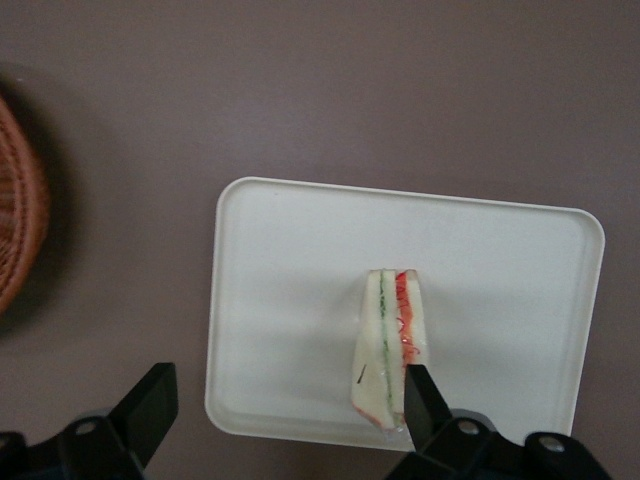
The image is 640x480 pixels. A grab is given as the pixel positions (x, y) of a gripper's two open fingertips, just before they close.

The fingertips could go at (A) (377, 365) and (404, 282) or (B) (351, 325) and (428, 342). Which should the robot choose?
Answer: B

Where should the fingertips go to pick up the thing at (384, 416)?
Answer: [[343, 364], [428, 335]]

